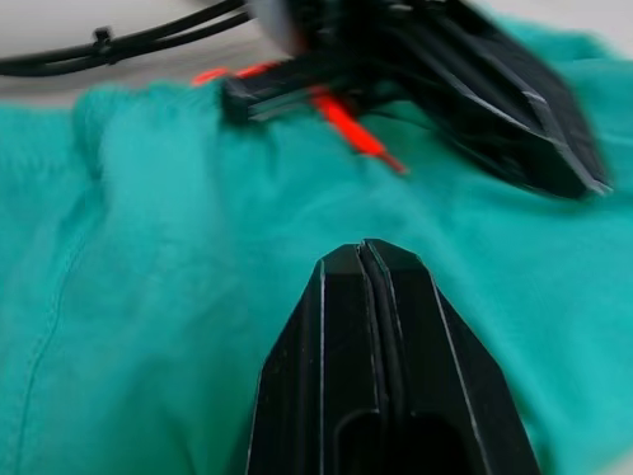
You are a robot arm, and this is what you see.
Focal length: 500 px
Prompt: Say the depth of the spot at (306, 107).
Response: 15.8 cm

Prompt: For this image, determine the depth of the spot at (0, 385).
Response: 9.6 cm

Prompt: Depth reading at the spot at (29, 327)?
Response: 10.4 cm

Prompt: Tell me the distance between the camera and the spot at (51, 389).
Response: 9.3 cm

